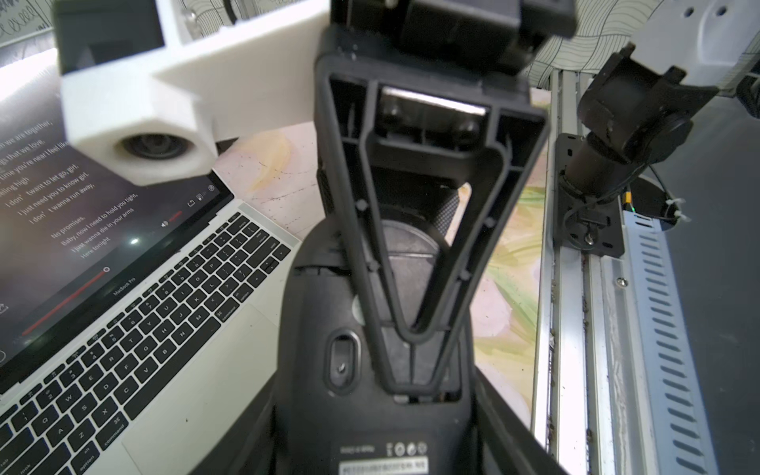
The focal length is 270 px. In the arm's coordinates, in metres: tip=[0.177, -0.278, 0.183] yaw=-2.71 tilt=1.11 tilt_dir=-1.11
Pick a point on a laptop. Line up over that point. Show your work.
Laptop: at (143, 276)
Going straight down, the gripper lands at: (375, 381)
Error right in the picture ~ -0.277 m
Error up in the picture ~ 0.131 m
Picture right, in the arm's axes = (cos(yaw), sin(yaw)) = (cos(-2.71), sin(-2.71)) = (-0.908, -0.418)
Picture up, in the arm's axes = (-sin(yaw), cos(yaw)) = (0.418, -0.908)
Move = error right * picture right + error up * picture up = -0.277 * (-0.908, -0.418) + 0.131 * (0.418, -0.908) = (0.306, -0.003) m
Target = tip + move = (0.177, -0.278) + (0.306, -0.003) = (0.483, -0.281) m
Length of the move = sqrt(0.306**2 + (-0.003)**2) = 0.306 m
Lined up before the move (within 0.02 m)? 0.306 >= 0.02, so no
